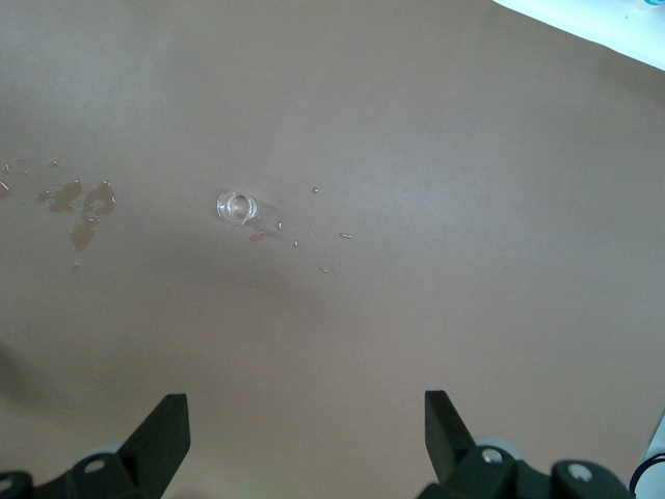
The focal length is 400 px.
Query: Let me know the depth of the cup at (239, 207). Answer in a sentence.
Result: The camera's distance to the cup at (239, 207) comes out to 25.8 inches.
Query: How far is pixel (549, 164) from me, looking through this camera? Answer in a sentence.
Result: Judging by eye, pixel (549, 164) is 25.8 inches from the camera.
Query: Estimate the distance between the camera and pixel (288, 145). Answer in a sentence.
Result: Relative to the camera, pixel (288, 145) sits at a depth of 25.4 inches.
